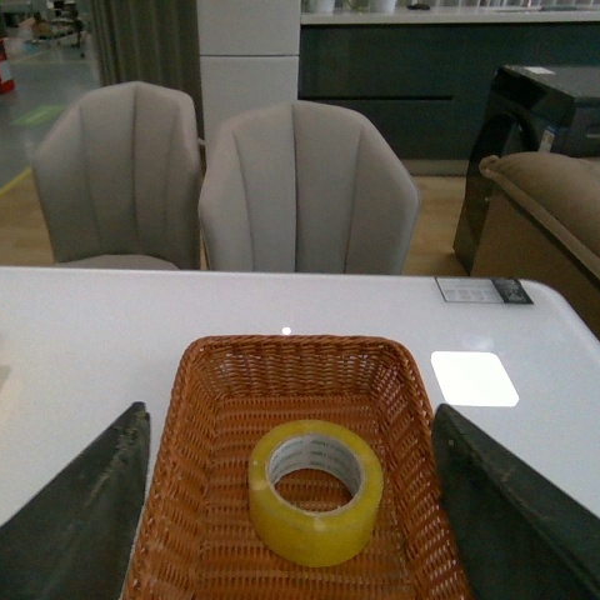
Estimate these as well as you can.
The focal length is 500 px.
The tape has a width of 4.2 inches.
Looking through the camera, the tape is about 15.0 inches away.
